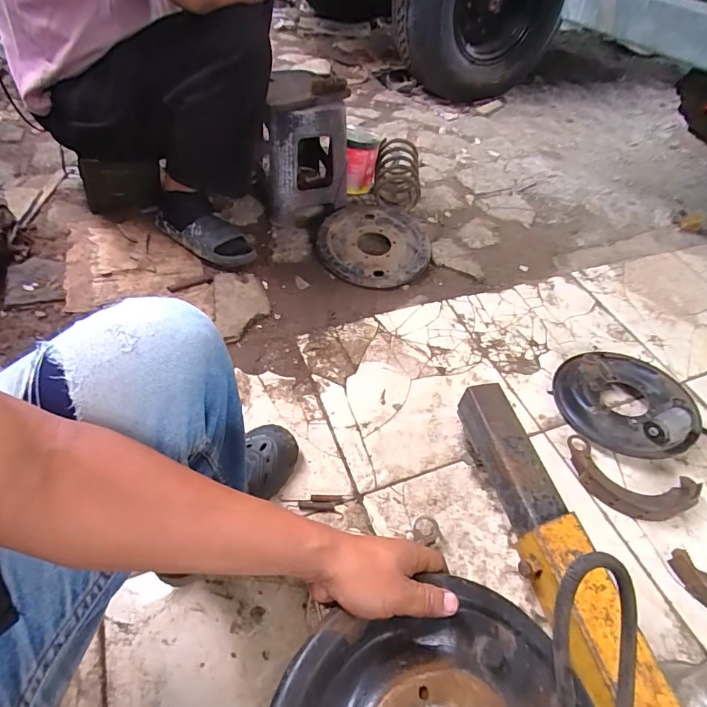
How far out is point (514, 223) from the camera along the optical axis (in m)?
1.361

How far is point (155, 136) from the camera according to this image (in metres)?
0.915

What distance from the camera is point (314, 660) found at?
0.327 m

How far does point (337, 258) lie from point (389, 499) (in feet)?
2.098

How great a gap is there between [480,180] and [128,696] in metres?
1.589

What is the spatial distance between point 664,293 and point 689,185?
0.671 metres

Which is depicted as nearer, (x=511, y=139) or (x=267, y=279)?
(x=267, y=279)

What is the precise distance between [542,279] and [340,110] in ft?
2.221

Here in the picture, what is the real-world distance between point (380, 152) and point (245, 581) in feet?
3.835

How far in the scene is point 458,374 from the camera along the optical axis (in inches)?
37.38

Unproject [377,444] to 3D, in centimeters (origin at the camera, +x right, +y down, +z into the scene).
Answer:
(4.5, 17.2, 82.4)

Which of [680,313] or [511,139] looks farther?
[511,139]

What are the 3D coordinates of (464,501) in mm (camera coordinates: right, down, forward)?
(196, 261, 765)

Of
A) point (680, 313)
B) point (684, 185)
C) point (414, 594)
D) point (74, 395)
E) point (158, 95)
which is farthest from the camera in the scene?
point (684, 185)

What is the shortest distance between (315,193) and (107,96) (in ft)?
1.737

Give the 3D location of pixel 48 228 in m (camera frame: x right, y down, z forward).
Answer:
(-0.748, -0.307, 1.065)

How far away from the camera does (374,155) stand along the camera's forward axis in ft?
4.207

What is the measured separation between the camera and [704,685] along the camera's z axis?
52.2 centimetres

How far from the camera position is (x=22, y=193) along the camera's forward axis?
1120 millimetres

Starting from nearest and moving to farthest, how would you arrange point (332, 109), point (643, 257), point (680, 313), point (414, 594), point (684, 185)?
point (414, 594) → point (332, 109) → point (680, 313) → point (643, 257) → point (684, 185)

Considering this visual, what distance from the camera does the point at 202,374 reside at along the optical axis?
356 millimetres

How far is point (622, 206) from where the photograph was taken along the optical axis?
1.423 metres

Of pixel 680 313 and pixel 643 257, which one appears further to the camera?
pixel 643 257
